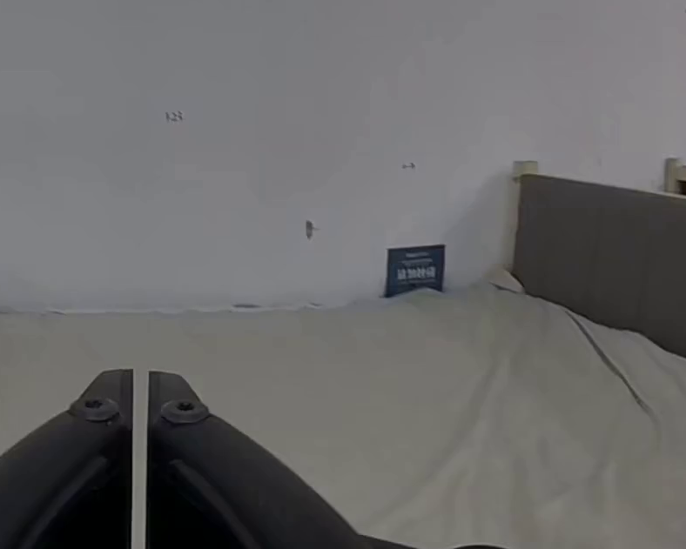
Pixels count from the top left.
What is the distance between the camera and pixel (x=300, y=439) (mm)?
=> 685 mm
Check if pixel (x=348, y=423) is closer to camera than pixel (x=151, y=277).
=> yes
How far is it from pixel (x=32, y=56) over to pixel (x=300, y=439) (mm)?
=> 1009 mm
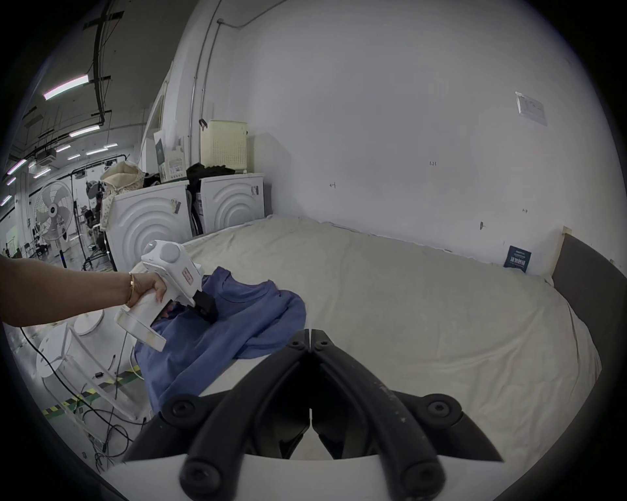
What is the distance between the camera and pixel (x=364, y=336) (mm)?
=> 355 mm
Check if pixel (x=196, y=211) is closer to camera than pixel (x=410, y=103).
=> no
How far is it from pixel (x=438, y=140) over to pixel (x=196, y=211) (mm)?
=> 1559 mm
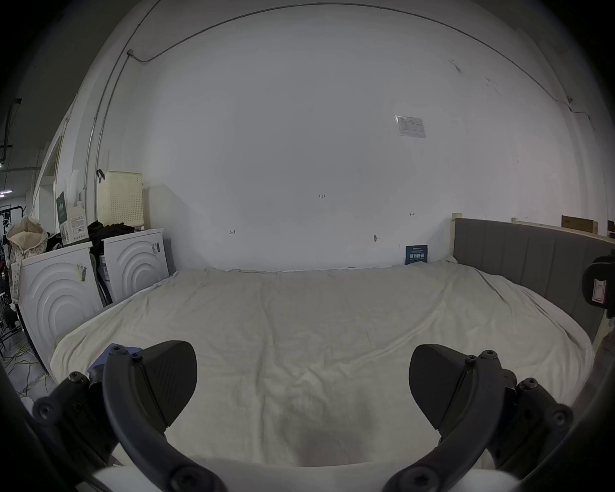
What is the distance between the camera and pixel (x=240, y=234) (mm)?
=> 1276 mm
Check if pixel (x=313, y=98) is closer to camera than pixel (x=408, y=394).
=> no
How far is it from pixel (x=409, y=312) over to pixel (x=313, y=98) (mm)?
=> 1384 mm
